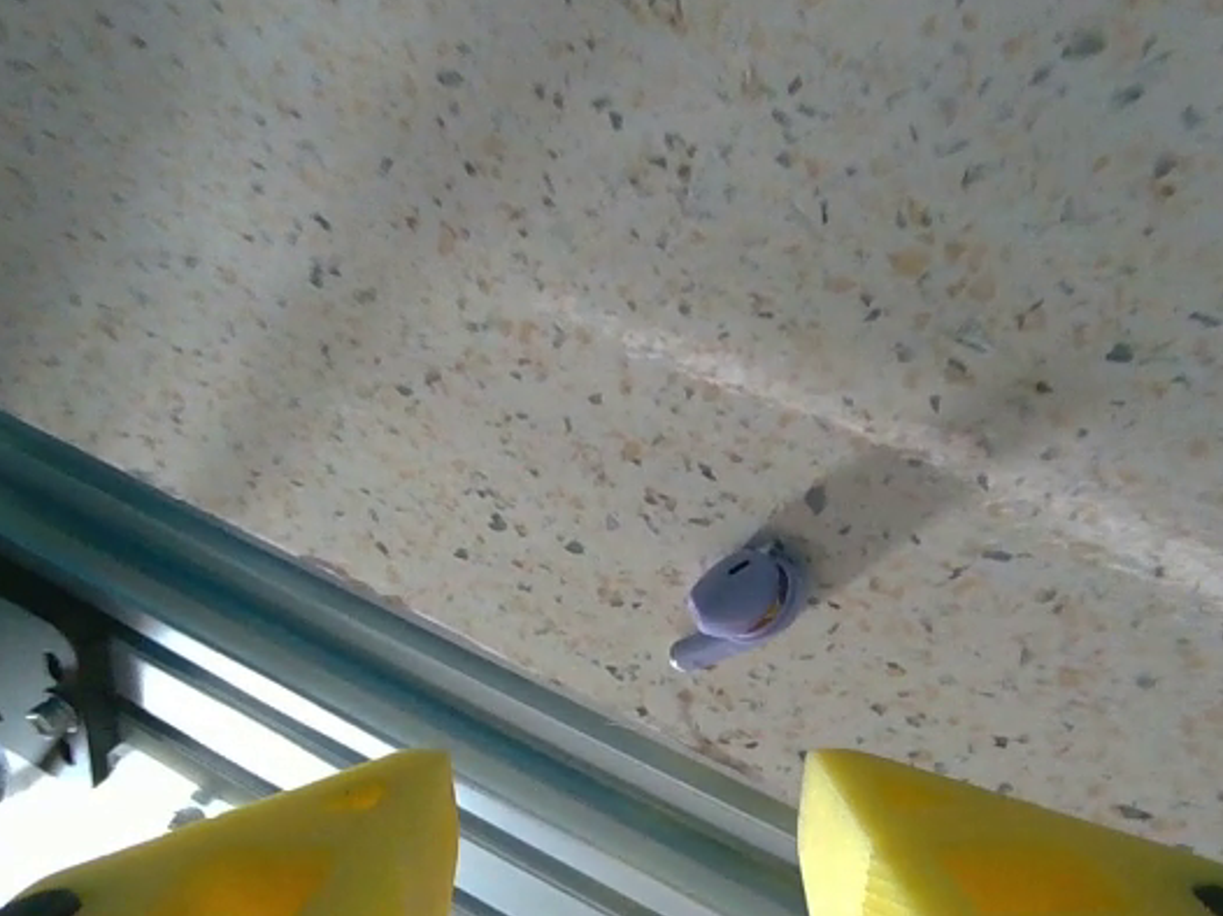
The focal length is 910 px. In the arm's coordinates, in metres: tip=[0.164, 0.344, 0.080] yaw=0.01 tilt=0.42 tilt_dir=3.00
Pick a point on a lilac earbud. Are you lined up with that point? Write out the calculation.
Lilac earbud: pixel (745, 598)
Where the gripper would land: (789, 515)
Error right in the picture ~ -0.004 m
Error up in the picture ~ -0.010 m
Picture right, in the arm's axes = (cos(yaw), sin(yaw)) = (cos(0.01), sin(0.01)) = (1.000, 0.010)
Picture up, in the arm's axes = (-sin(yaw), cos(yaw)) = (-0.010, 1.000)
Move = error right * picture right + error up * picture up = -0.004 * (1.000, 0.010) + (-0.010) * (-0.010, 1.000) = (-0.004, -0.010) m
Goal = tip + move = (0.164, 0.344) + (-0.004, -0.010) = (0.160, 0.334) m
Distance to move = sqrt((-0.004)**2 + (-0.010)**2) = 0.011 m
Lined up (within 0.02 m)? 0.011 < 0.02, so yes
